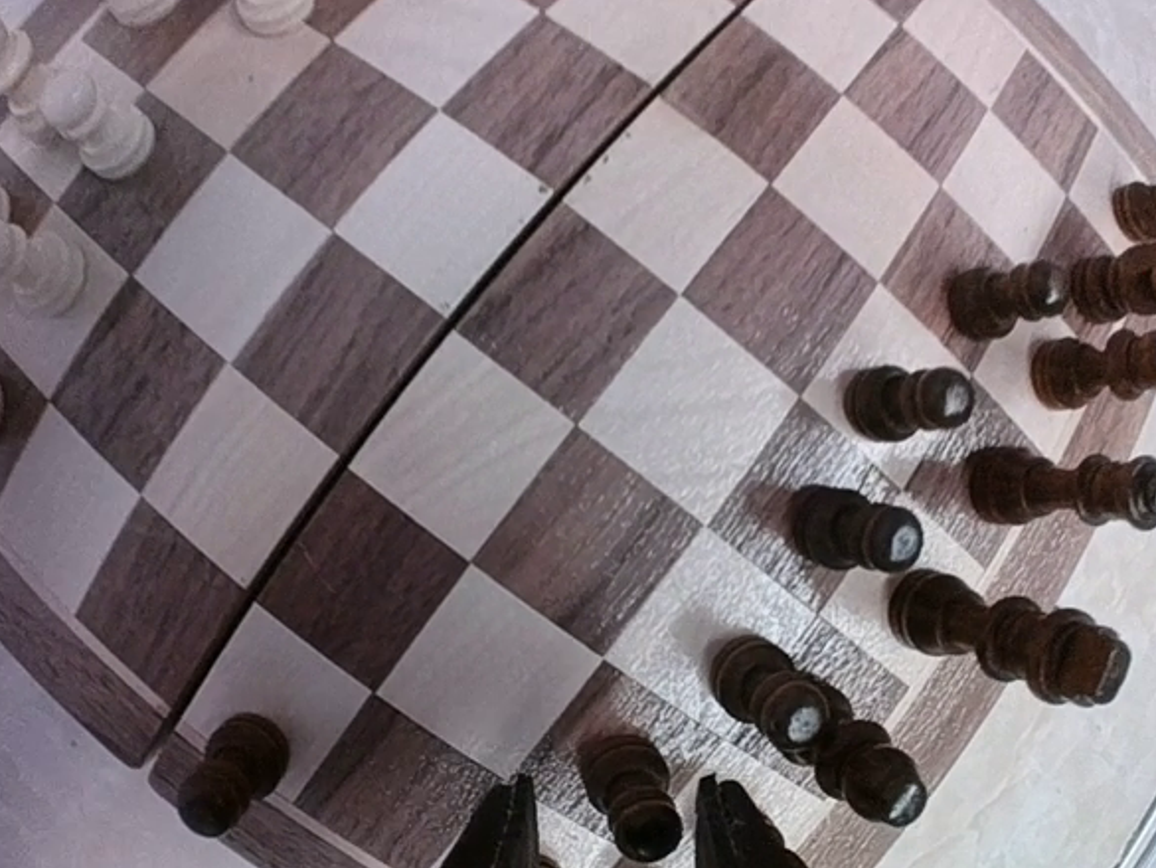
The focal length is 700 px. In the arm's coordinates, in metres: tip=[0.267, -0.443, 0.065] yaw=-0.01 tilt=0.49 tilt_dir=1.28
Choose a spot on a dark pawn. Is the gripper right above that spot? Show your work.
Dark pawn: pixel (631, 797)
Spot straight below the gripper: (593, 744)
Offset right in the picture ≈ 0.004 m
Offset up in the picture ≈ -0.004 m
Picture right, in the arm's axes = (cos(yaw), sin(yaw)) = (cos(-0.01), sin(-0.01)) = (1.000, -0.010)
Picture up, in the arm's axes = (-sin(yaw), cos(yaw)) = (0.010, 1.000)
Move = offset right · picture right + offset up · picture up = 0.004 · (1.000, -0.010) + (-0.004) · (0.010, 1.000) = (0.004, -0.004) m
New position = tip + move = (0.267, -0.443) + (0.004, -0.004) = (0.271, -0.447) m
Length of the move = √(0.004² + (-0.004)²) = 0.006 m
Lined up (within 0.02 m)? 0.006 < 0.02, so yes
